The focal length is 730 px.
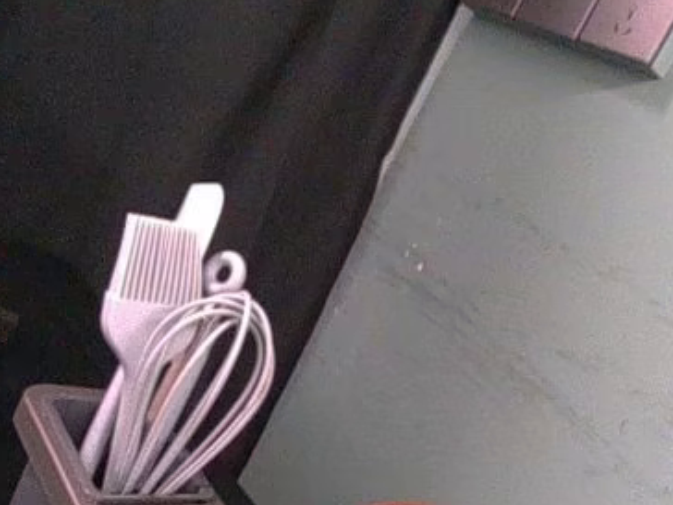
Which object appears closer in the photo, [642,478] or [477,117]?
[642,478]

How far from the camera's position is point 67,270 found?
2.781 feet

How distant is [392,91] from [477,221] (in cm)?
19.7

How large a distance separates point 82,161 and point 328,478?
1.601 ft

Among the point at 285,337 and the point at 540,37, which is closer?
the point at 540,37

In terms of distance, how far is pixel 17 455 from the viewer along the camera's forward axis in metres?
0.501

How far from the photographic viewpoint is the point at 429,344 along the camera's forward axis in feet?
2.816

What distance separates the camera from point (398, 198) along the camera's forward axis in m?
0.932

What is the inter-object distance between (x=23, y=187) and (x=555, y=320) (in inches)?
23.41

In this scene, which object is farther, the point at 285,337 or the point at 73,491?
the point at 285,337

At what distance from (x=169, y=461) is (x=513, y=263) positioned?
59.8 cm

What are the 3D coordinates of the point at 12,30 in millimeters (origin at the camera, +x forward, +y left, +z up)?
(745, 318, 217)

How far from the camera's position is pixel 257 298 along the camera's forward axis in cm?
95.8

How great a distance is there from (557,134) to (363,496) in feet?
1.592

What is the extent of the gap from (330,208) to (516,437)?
0.365 metres

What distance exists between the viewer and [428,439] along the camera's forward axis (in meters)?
0.833

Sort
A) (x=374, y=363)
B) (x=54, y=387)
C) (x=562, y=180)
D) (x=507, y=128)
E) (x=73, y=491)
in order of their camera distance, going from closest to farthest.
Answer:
(x=73, y=491), (x=54, y=387), (x=562, y=180), (x=507, y=128), (x=374, y=363)

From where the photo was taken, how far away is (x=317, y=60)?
88.2 cm

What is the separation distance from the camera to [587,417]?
0.711 metres

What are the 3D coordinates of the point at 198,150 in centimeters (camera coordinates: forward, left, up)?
(88.0, 16.2, 11.9)

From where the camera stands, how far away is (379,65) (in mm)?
898

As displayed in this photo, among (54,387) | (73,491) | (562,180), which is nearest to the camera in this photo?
(73,491)

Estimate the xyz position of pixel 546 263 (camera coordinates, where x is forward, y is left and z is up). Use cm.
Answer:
(77.4, -22.5, -1.2)
